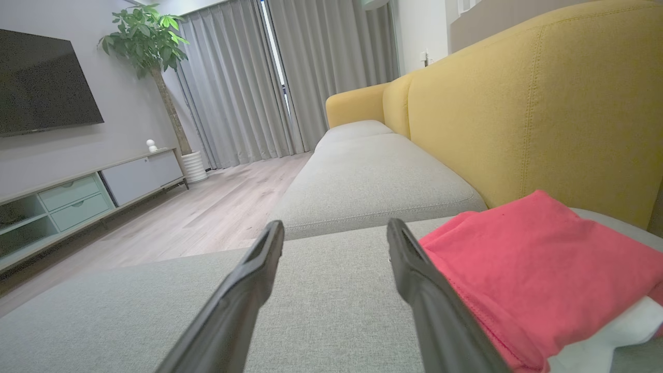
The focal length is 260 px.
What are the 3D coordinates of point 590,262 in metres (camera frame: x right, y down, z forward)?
(0.215, 0.047, 0.203)

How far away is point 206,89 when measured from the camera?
139.65 inches

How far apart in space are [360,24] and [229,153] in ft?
8.281

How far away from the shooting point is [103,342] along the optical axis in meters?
0.288

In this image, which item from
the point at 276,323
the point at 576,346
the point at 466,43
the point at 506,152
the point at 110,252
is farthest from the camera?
the point at 110,252

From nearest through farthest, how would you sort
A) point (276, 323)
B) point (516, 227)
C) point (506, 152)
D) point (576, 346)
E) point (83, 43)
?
point (576, 346) → point (516, 227) → point (276, 323) → point (506, 152) → point (83, 43)

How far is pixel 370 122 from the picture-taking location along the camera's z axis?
2.376 meters

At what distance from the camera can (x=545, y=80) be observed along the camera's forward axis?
429mm

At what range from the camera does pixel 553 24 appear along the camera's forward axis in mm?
419

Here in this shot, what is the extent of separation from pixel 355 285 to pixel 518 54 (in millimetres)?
523

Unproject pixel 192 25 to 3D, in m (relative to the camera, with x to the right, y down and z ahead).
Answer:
(-1.838, -2.394, 3.273)

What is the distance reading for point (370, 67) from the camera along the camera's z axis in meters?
3.306

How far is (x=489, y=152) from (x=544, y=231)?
0.415 m

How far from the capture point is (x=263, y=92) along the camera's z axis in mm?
3510

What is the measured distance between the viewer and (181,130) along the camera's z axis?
3114 mm

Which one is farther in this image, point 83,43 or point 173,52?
point 173,52

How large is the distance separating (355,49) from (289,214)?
130.78 inches

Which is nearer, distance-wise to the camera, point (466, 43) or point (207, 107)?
point (466, 43)

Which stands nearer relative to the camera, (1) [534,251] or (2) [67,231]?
(1) [534,251]

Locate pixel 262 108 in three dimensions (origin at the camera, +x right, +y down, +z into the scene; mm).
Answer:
(-986, -1396, 3586)

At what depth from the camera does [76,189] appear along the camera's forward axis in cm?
176.1

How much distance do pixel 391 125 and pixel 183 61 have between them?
3196mm

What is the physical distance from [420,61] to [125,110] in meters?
2.982
